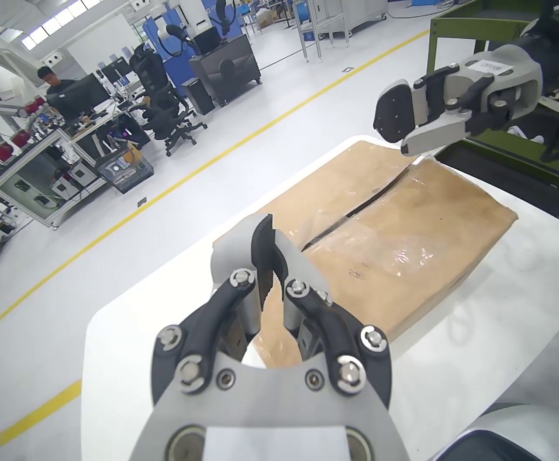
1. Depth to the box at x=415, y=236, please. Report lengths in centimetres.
22.9 cm
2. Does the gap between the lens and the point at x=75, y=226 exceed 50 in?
Yes
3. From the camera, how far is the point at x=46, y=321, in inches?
63.3 in
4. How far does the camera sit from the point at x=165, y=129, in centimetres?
275.6 cm
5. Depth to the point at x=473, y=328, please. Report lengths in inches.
11.1 in
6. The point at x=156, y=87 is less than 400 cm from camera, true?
Yes
